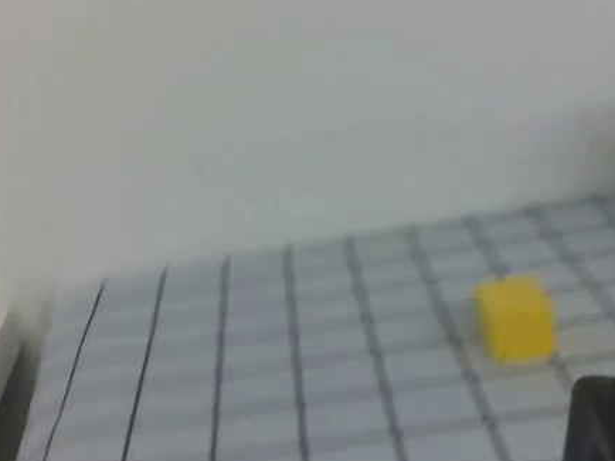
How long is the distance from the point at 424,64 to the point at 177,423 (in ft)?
1.009

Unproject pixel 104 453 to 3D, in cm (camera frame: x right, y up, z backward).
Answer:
(-10.7, -11.8, -45.9)

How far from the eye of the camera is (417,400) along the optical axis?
463 mm

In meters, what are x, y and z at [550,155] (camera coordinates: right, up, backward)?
(0.184, 0.057, -0.655)

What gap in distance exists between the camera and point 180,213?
64.1cm

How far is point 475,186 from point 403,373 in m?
0.218

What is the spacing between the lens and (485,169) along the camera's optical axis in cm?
65.3

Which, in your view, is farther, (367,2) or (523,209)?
(523,209)

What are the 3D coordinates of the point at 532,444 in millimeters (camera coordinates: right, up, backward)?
(108, -103, -420)

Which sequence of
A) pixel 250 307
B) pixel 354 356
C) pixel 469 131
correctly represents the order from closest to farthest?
pixel 354 356
pixel 250 307
pixel 469 131

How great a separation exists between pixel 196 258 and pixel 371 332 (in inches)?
7.18

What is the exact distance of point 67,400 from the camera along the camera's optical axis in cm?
50.9

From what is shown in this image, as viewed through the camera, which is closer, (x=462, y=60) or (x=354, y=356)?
(x=354, y=356)

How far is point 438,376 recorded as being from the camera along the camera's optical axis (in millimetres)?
480

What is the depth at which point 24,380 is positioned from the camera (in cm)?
64.0

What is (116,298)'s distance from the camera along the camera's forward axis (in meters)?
0.617

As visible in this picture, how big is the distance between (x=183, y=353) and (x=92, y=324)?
0.283ft

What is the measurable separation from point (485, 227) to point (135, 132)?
0.265 meters

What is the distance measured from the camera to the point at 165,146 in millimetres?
619

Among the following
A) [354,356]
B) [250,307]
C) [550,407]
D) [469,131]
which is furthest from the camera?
[469,131]

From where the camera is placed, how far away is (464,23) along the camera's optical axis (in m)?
0.609

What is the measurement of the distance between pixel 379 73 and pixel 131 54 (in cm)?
17.4

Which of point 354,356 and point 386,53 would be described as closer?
point 354,356
